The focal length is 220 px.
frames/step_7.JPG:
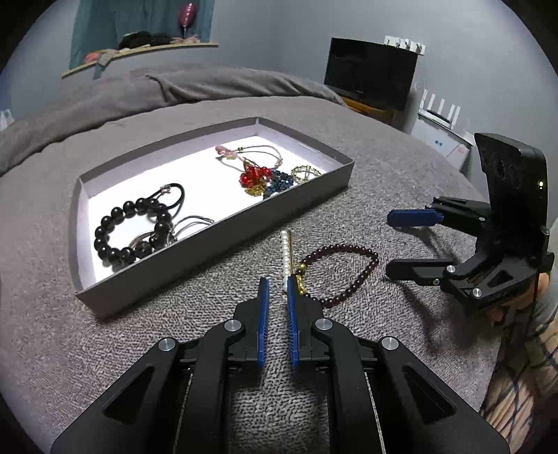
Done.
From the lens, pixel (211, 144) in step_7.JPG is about 29 centimeters away.
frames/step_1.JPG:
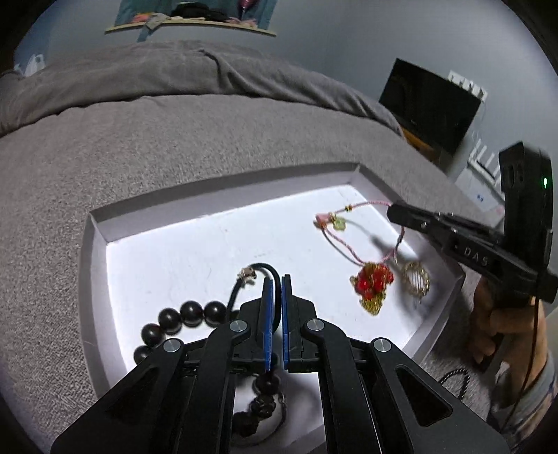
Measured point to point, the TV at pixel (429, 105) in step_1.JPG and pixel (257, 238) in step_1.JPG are 151 centimeters apart.
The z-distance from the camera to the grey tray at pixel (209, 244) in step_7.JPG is 14 centimeters.
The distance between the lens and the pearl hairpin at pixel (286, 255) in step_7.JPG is 16 centimeters.
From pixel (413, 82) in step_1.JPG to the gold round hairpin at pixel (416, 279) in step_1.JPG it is 155 centimeters.
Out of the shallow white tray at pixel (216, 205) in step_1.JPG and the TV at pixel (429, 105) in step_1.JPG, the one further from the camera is the TV.
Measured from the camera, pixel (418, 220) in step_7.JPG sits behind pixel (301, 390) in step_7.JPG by 9 centimeters.
